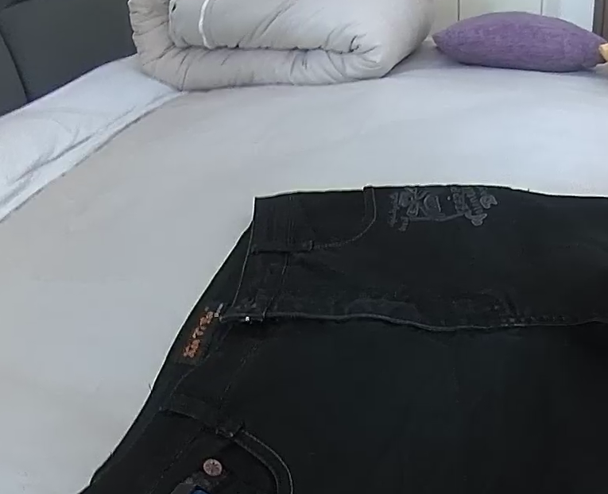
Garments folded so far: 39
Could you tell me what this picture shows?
A pair of dark jeans lies on a bed with pale bedding, with a rolled-up quilt and a cushion farther back.
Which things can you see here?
Black jeans, bed, white sheet, rolled quilt, purple cushion
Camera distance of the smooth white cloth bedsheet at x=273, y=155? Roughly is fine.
~29 inches
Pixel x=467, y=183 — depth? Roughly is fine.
~22 inches
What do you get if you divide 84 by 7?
Dividing 84 by 7 gives 12.
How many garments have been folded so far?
So far, 39 garments have been folded.
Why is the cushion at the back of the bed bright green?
It isn't green; it's purple.
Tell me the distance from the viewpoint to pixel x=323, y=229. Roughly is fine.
~19 inches
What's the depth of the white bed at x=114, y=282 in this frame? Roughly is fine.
~19 inches
